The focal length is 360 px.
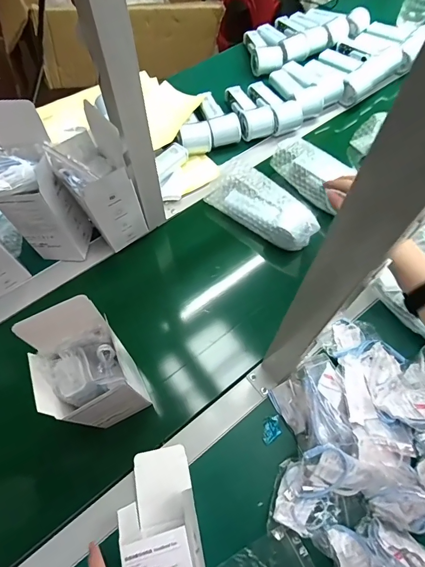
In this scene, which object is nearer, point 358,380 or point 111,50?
point 111,50

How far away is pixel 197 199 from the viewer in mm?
657

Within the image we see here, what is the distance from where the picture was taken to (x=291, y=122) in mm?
718

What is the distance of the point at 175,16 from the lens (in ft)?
3.316

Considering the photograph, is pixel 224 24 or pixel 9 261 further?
pixel 224 24

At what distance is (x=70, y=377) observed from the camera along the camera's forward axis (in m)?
0.358

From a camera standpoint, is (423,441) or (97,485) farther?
(97,485)

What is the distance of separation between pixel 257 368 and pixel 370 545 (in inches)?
9.62

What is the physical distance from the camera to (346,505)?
1.465 feet

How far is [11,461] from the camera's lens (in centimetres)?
62.5

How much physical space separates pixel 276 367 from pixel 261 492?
0.593 feet

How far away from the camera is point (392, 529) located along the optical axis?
0.443 m

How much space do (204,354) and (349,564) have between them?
0.921 metres

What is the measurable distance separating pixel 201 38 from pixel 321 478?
1193mm

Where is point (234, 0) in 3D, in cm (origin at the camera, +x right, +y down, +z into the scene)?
(10.6, -136.6, 172.8)

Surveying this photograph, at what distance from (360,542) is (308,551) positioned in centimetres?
6.3

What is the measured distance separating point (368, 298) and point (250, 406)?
264 mm

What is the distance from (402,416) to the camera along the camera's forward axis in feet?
1.540

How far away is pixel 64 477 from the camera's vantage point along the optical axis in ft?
2.189

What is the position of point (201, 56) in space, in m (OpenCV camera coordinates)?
(-0.034, -0.719, 1.131)

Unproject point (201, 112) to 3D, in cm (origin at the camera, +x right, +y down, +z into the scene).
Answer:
(-2.4, -36.3, 76.1)

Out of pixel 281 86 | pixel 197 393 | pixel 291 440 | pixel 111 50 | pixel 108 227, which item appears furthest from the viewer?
pixel 197 393

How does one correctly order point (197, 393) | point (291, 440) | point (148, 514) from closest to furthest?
1. point (148, 514)
2. point (291, 440)
3. point (197, 393)
